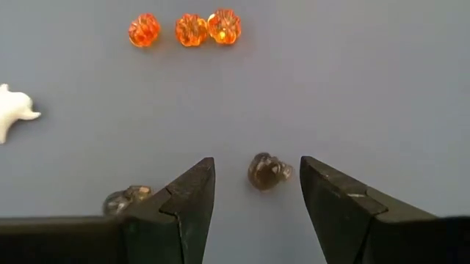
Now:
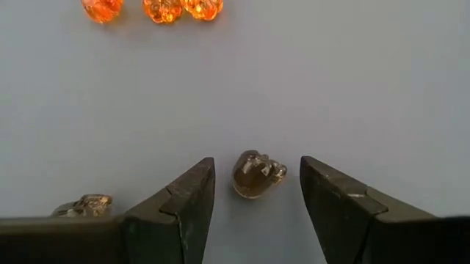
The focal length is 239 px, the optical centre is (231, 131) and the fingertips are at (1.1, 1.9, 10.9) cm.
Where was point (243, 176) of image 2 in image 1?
[257, 173]
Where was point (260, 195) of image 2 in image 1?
[270, 189]
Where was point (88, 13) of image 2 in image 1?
[131, 39]
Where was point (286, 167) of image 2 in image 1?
[291, 166]
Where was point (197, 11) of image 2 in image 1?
[221, 36]
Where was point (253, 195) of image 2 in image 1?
[265, 189]
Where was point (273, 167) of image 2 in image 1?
[281, 166]
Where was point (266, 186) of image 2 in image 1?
[276, 182]
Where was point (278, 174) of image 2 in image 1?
[285, 172]
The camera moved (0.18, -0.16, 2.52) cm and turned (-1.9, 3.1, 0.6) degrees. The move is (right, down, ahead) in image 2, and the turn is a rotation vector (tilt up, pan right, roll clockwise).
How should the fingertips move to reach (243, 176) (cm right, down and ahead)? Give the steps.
In image 1: (257, 173)
Lens distortion: small, but there's too little parallax to triangulate reliably
Depth by eye ≈ 10.4 cm
Right of the camera = (x - centre x) * depth / focal length = (243 - 231) * 10.4 / 239 = 0.5 cm
Down from the camera = (y - centre y) * depth / focal length = (176 - 131) * 10.4 / 239 = 2.0 cm
From the fingertips = (right, down, depth) - fingertips = (0.5, 2.0, 10.4) - (1.1, 1.9, 10.9) = (-0.6, 0.1, -0.5) cm
Would closing now pinch that exact spot? yes
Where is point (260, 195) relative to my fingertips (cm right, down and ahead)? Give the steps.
In image 1: (270, 189)
Lens distortion: small
With the camera's turn undone = (270, 189) rotated by (1.9, -3.1, -0.6) degrees = (257, 180)
Shift in y = 180 - 195 = -15 px
Pixels from centre = 180 - 131 = 49 px
Depth = (focal length * move down - pixels from centre * move ahead) / shift = (239 * (-0.16) - 49 * 2.52) / (-15) = (-38.24 - 123.48) / (-15) = -161.72 / (-15) = 10.8 cm
Right of the camera = (x - centre x) * depth / focal length = (260 - 231) * 10.8 / 239 = 1.3 cm
Down from the camera = (y - centre y) * depth / focal length = (195 - 131) * 10.8 / 239 = 2.9 cm
From the fingertips = (right, down, depth) - fingertips = (1.3, 2.9, 10.8) - (1.1, 1.9, 10.9) = (0.2, 1.0, -0.1) cm
Would closing now pinch that exact spot? yes
